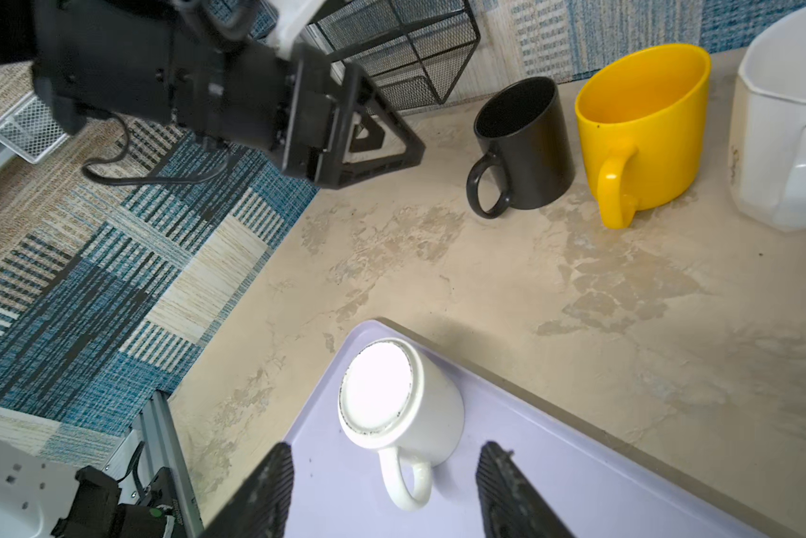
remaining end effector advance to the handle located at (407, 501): 7.2 centimeters.
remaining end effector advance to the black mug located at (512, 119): 33.2 centimeters.
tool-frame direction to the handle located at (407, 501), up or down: Down.
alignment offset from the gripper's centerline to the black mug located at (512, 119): Right 14.6 centimeters, up 7.7 centimeters.
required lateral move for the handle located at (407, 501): Right.
